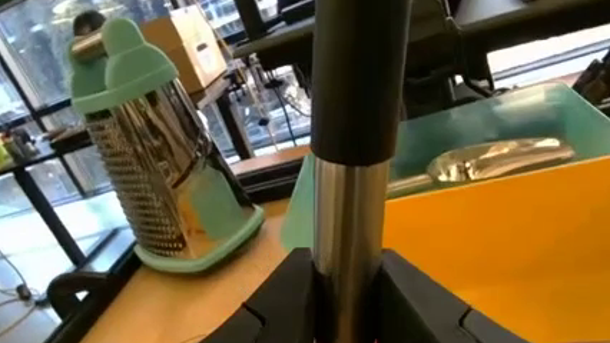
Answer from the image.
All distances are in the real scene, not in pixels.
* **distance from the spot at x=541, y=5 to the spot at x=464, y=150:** 0.43 m
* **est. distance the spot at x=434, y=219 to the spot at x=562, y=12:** 0.58 m
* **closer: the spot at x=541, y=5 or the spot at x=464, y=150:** the spot at x=464, y=150
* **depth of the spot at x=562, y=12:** 0.72 m
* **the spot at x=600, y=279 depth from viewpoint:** 0.29 m
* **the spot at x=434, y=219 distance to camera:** 0.31 m
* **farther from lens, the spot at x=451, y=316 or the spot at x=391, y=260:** the spot at x=391, y=260
